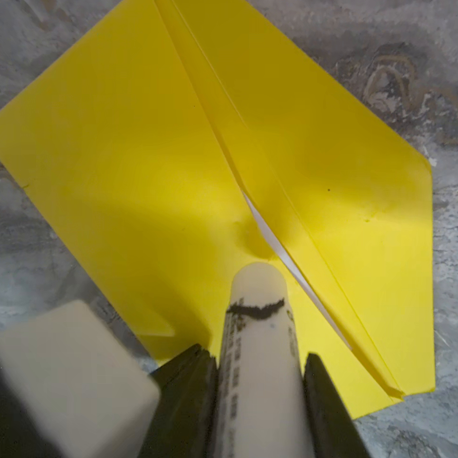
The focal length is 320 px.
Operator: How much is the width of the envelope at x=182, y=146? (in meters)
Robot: 0.16 meters.
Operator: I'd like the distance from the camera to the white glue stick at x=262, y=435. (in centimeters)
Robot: 6 centimeters.
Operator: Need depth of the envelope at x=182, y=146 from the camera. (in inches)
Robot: 6 inches.
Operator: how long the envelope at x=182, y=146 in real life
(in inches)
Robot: 9 inches.
